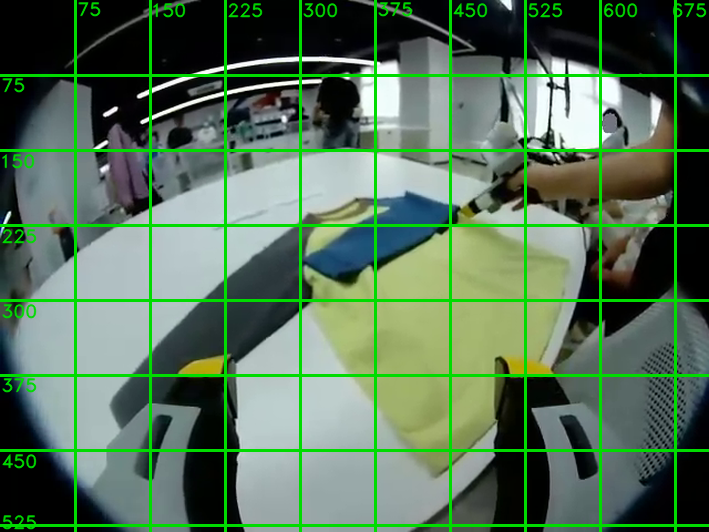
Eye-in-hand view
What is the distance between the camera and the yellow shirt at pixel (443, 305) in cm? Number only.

25

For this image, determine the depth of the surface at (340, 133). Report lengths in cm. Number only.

221

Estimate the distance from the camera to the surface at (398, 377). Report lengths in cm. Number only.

18

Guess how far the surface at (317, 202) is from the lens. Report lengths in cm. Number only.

52

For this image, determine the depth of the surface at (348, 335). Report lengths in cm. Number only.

22

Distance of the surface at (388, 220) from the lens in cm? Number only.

42

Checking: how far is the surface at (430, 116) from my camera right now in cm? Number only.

365

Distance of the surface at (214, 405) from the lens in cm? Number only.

6

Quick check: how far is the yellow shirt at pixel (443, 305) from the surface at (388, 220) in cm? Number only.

21

